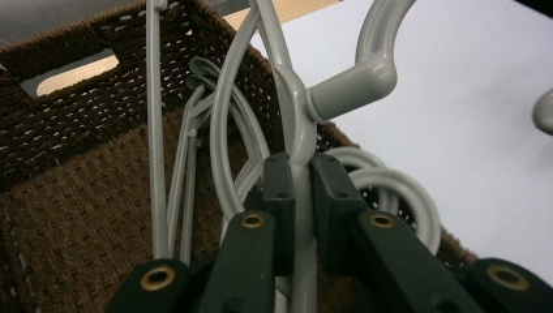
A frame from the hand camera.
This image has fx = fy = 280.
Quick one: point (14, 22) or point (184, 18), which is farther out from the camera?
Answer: point (14, 22)
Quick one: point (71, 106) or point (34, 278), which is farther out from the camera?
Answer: point (71, 106)
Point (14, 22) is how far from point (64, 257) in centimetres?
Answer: approximately 179.2 cm
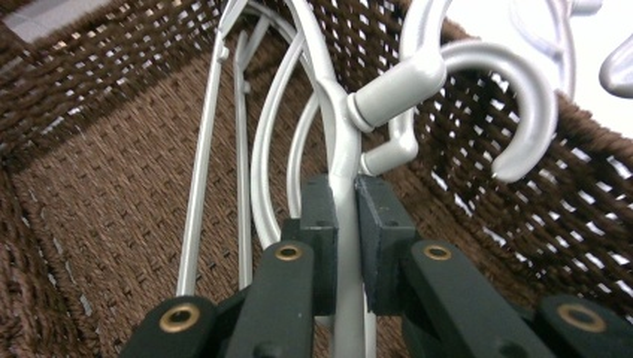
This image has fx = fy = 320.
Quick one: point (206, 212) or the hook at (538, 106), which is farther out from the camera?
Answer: point (206, 212)
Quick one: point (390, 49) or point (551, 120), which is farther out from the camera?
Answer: point (390, 49)
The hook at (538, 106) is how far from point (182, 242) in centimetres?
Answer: approximately 21.8 cm
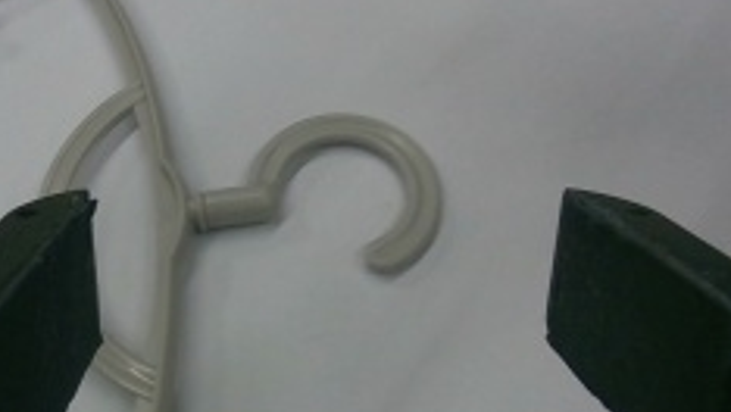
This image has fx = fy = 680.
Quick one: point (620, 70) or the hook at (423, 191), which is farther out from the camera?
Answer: point (620, 70)
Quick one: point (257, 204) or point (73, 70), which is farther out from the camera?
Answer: point (73, 70)
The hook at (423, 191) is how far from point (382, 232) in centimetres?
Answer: approximately 1.9 cm
